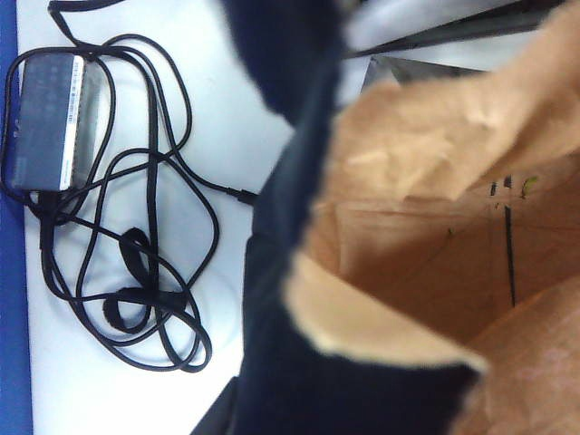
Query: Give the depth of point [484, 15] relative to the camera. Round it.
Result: The depth is 13 inches.
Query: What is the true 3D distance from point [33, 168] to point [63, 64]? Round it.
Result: 3 inches
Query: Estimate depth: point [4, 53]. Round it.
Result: Roughly 13 inches from the viewpoint.
